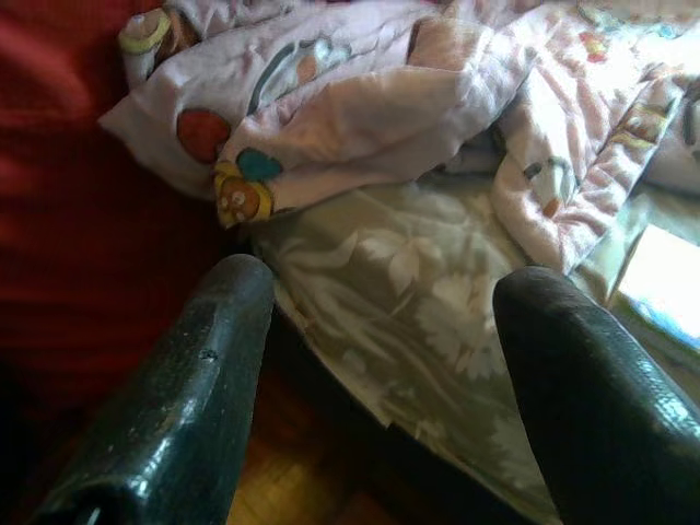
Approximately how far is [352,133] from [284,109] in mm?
115

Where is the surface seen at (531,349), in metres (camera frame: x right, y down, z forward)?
(0.034, 0.016, 0.084)

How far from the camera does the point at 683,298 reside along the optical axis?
377 mm

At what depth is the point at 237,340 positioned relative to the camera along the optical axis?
7.0 centimetres

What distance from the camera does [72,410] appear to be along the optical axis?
29.31 inches

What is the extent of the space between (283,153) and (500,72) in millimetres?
226

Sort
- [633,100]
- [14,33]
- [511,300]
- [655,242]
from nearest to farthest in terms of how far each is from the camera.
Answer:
[511,300] < [14,33] < [655,242] < [633,100]

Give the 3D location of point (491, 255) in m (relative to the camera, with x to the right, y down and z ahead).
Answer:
(0.130, -0.010, 0.413)

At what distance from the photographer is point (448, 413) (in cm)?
47.0

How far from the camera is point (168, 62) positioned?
472mm

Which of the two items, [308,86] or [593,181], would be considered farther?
[308,86]

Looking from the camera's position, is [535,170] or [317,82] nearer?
[535,170]

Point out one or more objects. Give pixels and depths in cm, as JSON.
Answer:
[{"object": "bed", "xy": [426, 306], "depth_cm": 42.2}, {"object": "blanket", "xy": [361, 98], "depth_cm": 40.5}]

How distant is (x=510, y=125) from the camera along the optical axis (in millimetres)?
446

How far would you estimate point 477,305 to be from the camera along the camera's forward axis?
40.0cm

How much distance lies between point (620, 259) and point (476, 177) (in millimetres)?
163

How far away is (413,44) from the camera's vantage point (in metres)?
0.50

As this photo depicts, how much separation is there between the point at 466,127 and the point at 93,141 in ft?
1.31
